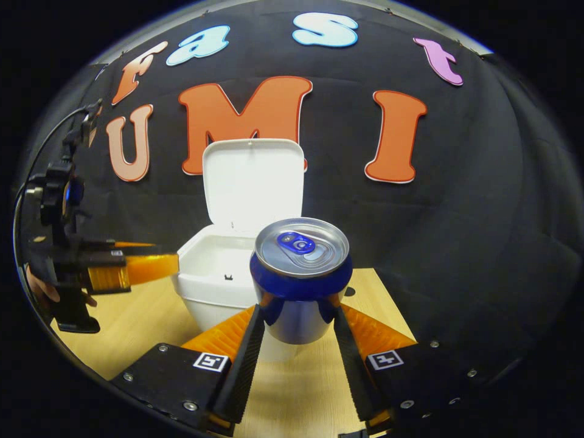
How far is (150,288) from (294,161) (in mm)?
655

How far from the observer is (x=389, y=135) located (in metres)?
0.400

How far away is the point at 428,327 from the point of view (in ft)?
1.545

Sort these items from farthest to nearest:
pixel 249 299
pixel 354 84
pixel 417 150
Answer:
pixel 417 150
pixel 354 84
pixel 249 299

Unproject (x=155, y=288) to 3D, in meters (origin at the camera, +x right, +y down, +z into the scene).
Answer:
(-0.476, 0.266, 0.509)

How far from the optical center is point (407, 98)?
13.05 inches

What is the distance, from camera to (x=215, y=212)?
1.215 feet

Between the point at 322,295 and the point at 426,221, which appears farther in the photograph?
the point at 426,221

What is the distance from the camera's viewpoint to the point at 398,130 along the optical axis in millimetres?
388

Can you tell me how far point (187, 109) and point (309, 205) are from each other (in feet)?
1.485

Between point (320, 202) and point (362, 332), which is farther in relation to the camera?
point (320, 202)

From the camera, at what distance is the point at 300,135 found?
0.420 m

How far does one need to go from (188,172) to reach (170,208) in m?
0.175

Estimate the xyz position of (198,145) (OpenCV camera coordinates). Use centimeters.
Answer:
(-24.2, -21.7, 43.0)

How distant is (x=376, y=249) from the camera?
59.8 cm

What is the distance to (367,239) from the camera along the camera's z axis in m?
0.578

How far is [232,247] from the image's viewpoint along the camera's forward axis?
39.5 centimetres

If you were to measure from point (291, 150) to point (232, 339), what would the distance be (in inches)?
12.33

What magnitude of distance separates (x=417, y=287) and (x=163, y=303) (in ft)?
2.850

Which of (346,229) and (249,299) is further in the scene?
(346,229)

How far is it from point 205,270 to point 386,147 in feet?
1.707

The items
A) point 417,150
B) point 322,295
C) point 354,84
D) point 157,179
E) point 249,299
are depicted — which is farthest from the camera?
point 157,179

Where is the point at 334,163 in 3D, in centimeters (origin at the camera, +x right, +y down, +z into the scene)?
(10.5, -15.5, 45.6)
